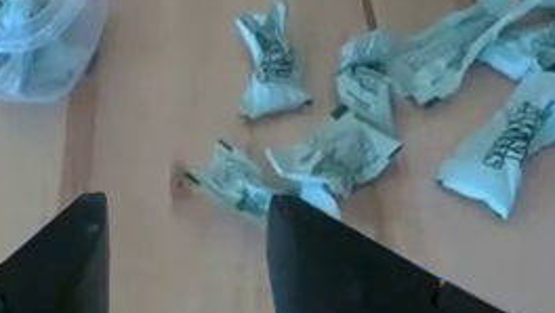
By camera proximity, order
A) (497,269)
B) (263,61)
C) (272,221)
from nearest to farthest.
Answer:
(272,221) → (497,269) → (263,61)

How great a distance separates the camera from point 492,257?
24.7cm

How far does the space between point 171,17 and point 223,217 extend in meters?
0.101

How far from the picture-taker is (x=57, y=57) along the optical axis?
11.04 inches

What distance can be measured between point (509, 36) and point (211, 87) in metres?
0.117

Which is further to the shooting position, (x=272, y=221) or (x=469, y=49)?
(x=469, y=49)

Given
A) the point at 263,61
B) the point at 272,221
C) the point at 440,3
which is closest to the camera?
the point at 272,221

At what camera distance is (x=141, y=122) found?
0.273 meters

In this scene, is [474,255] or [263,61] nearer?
[474,255]

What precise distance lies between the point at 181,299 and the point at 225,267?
19 mm

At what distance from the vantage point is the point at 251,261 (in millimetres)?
245

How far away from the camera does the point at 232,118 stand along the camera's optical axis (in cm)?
27.4

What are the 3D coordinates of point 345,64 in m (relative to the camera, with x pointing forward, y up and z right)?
(0.276, 0.036, 0.025)

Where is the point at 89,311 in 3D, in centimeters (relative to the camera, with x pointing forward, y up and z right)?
(8.0, -1.9, -2.2)

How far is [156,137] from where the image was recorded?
27.0 cm

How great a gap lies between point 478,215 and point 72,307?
0.204 metres

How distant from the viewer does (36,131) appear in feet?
0.888

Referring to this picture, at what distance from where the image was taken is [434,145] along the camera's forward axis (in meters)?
0.269

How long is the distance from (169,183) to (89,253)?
0.588 ft

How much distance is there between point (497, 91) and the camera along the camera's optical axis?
0.281 meters

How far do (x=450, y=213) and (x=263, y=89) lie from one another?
0.262ft

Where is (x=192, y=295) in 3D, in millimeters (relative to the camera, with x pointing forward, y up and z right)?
(238, -48, -30)
